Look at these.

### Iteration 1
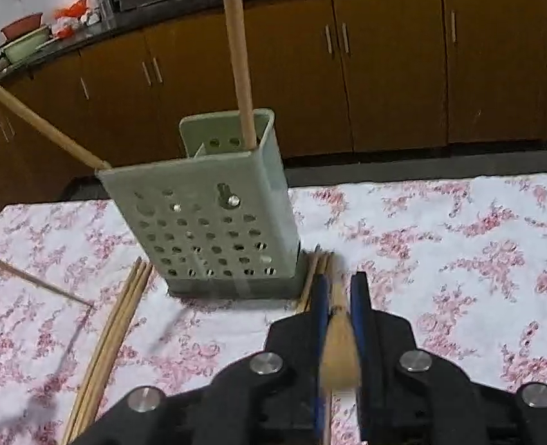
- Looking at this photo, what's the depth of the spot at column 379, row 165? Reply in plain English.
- The camera sees the spot at column 379, row 165 at a depth of 156.3 cm.
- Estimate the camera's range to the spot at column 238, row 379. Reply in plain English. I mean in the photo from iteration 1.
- The estimated depth of the spot at column 238, row 379 from the camera is 7.8 cm.
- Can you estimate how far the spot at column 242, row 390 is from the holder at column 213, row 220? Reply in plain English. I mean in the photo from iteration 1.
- The real-world distance between the holder at column 213, row 220 and the spot at column 242, row 390 is approximately 21.9 cm.

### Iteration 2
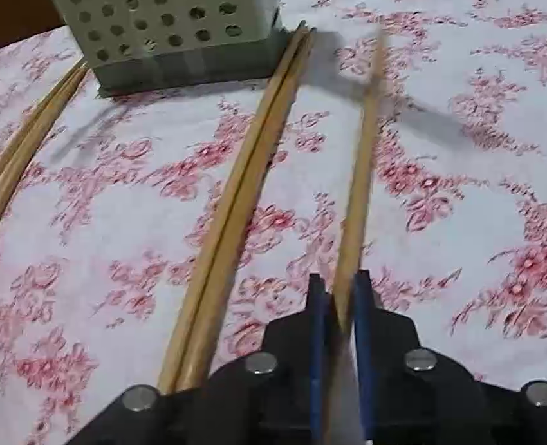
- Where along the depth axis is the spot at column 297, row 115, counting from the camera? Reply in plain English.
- The spot at column 297, row 115 appears at a camera distance of 19.4 cm.

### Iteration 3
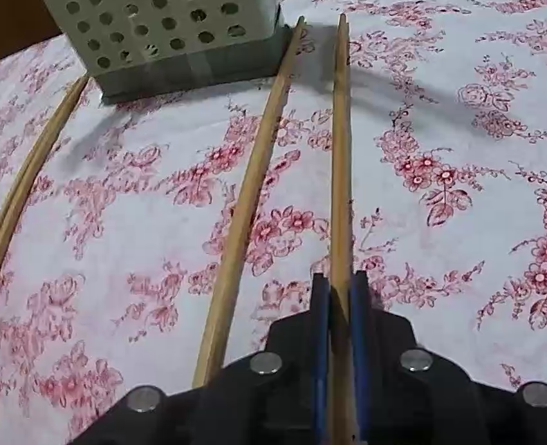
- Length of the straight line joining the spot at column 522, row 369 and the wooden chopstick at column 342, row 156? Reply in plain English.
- distance from the spot at column 522, row 369 to the wooden chopstick at column 342, row 156 is roughly 11.2 cm
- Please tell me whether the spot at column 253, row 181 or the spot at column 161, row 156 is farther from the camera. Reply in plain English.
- Of the spot at column 253, row 181 and the spot at column 161, row 156, the one farther from the camera is the spot at column 161, row 156.
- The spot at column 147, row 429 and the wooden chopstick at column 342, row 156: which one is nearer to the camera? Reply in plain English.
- Of the spot at column 147, row 429 and the wooden chopstick at column 342, row 156, nearest the camera position is the spot at column 147, row 429.
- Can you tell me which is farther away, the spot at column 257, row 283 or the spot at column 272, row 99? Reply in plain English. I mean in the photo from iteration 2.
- Looking at the spot at column 257, row 283 and the spot at column 272, row 99, the one further back is the spot at column 272, row 99.
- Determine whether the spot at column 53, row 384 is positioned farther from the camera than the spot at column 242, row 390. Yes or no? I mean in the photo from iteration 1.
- Yes.

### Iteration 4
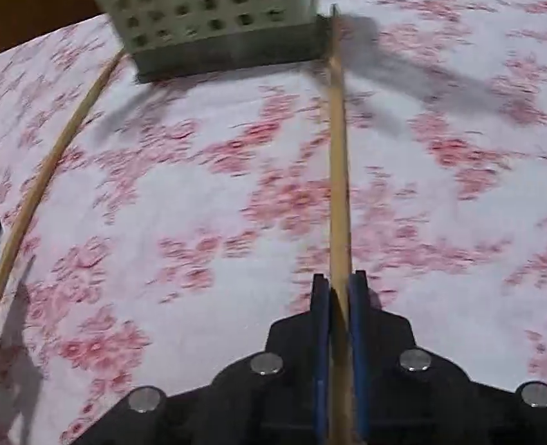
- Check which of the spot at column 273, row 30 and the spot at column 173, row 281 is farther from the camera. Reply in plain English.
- Of the spot at column 273, row 30 and the spot at column 173, row 281, the one farther from the camera is the spot at column 273, row 30.
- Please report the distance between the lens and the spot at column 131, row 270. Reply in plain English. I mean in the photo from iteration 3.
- The scene depth at the spot at column 131, row 270 is 16.3 cm.
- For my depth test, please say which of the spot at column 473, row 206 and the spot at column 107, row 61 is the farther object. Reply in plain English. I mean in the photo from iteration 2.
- In terms of distance to the camera, between the spot at column 473, row 206 and the spot at column 107, row 61 the larger belongs to the spot at column 107, row 61.
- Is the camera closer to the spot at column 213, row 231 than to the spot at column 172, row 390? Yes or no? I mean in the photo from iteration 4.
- No.
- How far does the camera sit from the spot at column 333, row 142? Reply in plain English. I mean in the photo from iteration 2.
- The spot at column 333, row 142 appears at a camera distance of 17.8 cm.
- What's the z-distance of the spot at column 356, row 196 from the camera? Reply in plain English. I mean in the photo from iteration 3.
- The spot at column 356, row 196 lies at roughly 15.5 cm from the camera.
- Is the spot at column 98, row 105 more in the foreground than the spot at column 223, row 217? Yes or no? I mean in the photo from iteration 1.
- No.
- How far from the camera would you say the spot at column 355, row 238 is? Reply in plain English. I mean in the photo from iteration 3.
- The distance between the lens and the spot at column 355, row 238 is 14.5 cm.
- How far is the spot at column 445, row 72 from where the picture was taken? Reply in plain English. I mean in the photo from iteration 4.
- The range from the camera to the spot at column 445, row 72 is 18.8 cm.
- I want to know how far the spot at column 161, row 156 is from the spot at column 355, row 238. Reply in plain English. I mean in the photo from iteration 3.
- Between the spot at column 161, row 156 and the spot at column 355, row 238, the distance is 11.2 cm.
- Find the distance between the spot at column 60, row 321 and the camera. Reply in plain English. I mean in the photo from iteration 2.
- Along the camera's viewing axis, the spot at column 60, row 321 is 15.1 cm out.
